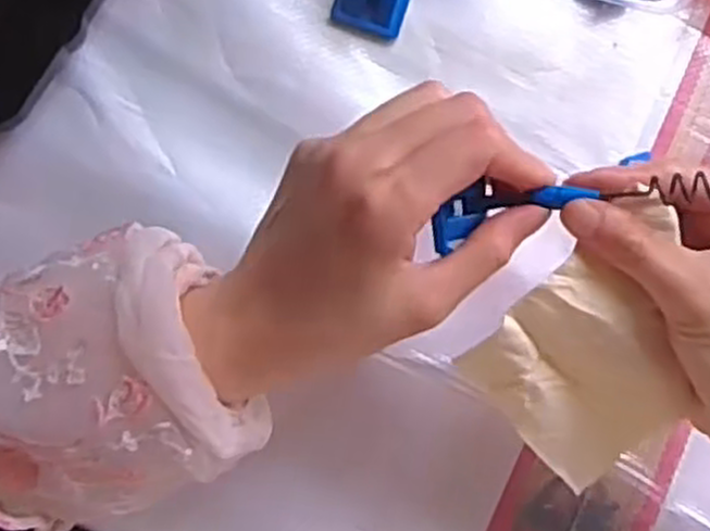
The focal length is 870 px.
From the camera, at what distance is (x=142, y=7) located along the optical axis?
418 millimetres

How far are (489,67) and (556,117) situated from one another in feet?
0.136

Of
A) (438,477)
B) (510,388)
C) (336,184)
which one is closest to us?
(336,184)

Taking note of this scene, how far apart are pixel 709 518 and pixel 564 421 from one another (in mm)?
127

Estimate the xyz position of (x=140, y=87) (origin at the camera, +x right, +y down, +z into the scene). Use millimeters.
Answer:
(-99, -83, 415)

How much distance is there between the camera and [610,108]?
42.4cm

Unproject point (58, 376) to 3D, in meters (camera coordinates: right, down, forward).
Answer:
(-0.105, 0.040, 0.320)

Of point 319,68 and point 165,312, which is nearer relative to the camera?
point 165,312

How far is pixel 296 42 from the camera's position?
1.385 feet

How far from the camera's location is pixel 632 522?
1.339ft

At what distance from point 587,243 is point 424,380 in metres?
0.119

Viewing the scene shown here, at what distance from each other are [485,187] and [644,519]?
18.9cm

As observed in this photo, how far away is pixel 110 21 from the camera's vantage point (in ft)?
1.366

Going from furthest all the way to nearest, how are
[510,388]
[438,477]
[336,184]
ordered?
1. [438,477]
2. [510,388]
3. [336,184]

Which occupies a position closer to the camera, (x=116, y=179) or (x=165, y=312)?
(x=165, y=312)

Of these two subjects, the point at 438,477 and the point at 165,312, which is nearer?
the point at 165,312

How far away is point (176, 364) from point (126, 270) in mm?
43

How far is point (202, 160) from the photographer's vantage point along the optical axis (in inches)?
16.26

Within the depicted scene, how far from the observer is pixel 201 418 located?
0.322 metres

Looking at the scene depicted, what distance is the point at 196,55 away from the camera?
0.419 m

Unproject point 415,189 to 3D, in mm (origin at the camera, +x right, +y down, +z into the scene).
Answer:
(21, -26, 297)

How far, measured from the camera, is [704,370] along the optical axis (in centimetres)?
31.7

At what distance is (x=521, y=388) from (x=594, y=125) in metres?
0.156
